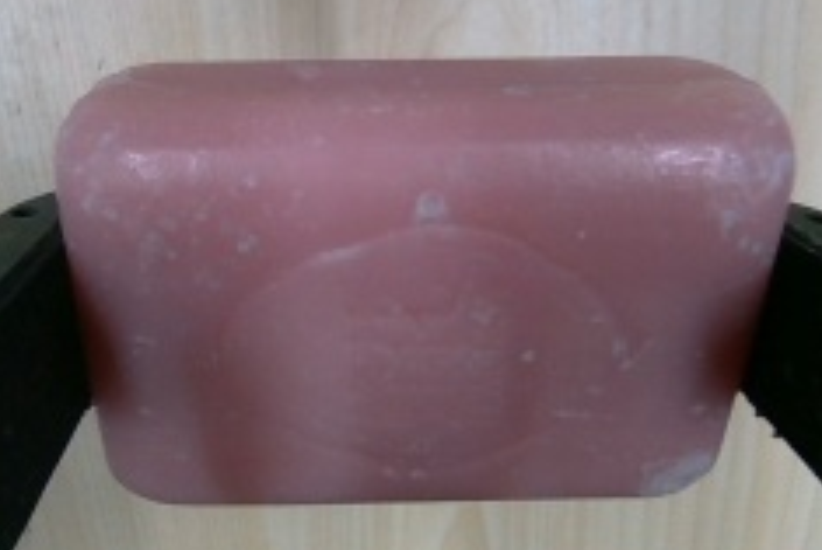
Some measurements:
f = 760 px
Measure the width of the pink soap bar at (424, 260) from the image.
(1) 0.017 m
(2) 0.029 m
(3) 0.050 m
(3)
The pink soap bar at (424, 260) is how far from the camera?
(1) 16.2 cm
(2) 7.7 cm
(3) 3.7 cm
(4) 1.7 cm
(2)
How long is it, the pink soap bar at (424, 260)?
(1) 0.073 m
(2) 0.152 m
(1)
